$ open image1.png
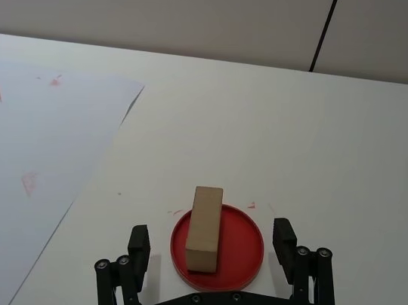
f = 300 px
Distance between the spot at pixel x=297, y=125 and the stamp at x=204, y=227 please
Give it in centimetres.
~17 cm
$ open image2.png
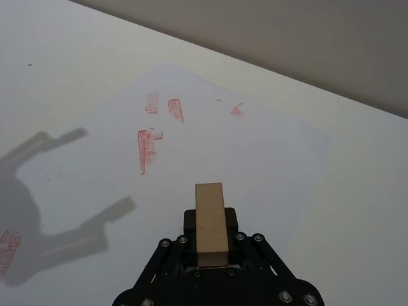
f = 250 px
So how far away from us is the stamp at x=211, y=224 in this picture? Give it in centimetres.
~15 cm
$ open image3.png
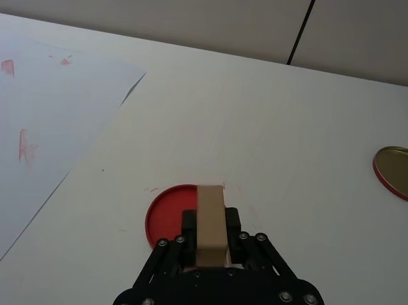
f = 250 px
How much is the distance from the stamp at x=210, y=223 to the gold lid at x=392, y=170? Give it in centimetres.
~20 cm
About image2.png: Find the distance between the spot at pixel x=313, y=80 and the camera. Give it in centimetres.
~30 cm
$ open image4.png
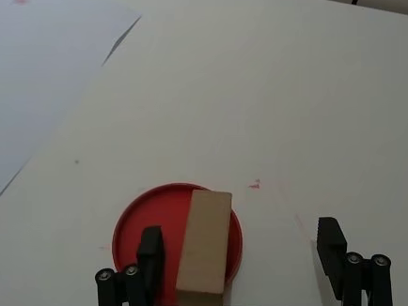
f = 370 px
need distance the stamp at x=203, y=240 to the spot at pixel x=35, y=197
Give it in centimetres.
~11 cm
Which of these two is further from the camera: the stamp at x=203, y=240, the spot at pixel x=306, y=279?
the spot at pixel x=306, y=279
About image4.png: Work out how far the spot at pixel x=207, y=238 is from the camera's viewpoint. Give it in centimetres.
~16 cm
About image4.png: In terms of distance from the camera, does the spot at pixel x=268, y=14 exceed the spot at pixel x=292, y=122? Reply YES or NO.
YES
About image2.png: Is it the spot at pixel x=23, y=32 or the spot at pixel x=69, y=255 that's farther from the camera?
the spot at pixel x=23, y=32
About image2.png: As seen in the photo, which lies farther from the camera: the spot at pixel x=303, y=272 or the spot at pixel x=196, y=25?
the spot at pixel x=196, y=25
